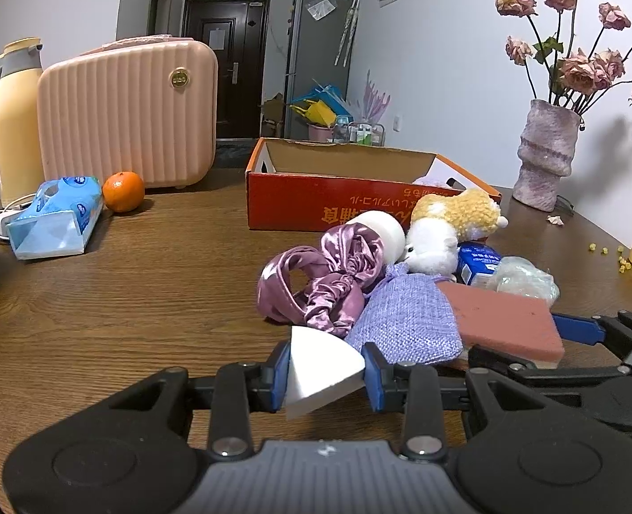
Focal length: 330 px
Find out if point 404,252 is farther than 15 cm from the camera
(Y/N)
Y
